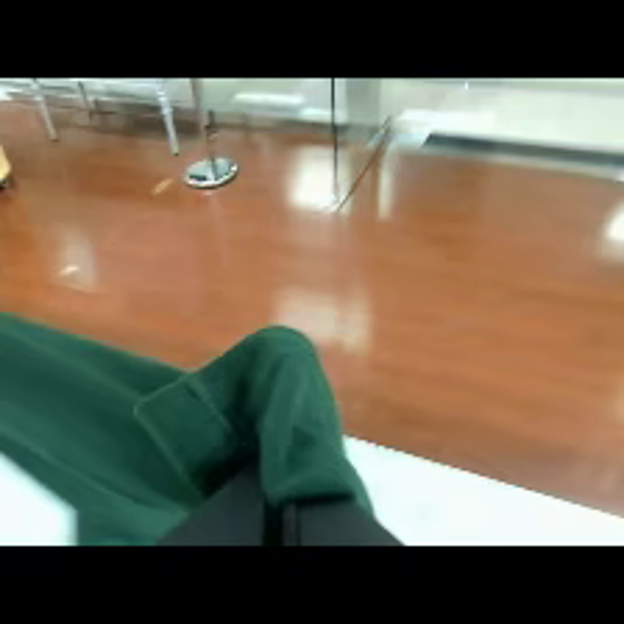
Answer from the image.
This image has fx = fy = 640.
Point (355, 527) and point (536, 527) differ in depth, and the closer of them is point (355, 527).
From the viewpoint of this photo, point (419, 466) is 83.0cm away.
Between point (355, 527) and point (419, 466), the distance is 72.1cm.
